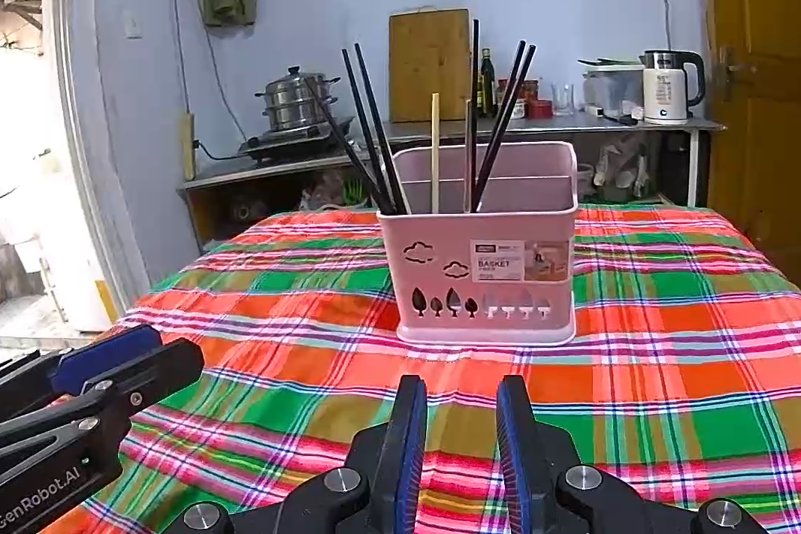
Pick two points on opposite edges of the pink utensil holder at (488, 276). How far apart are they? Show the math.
True size ≈ 13.7 cm
Edge pixels: (385, 246), (572, 243)
Apparent size = √((572 − 385)² + (246 − 243)²) = 187 px
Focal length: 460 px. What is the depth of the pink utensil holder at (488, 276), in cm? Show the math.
Distance from the camera = focal length × true size / apparent size = 460 × 13.7 / 187 = 33.7 cm
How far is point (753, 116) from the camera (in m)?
1.315
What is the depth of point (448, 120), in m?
1.670
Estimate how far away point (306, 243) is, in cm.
59.5
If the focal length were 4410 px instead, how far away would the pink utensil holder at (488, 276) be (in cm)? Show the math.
Distance from the camera = focal length × true size / apparent size = 4410 × 13.7 / 187 = 323.1 cm
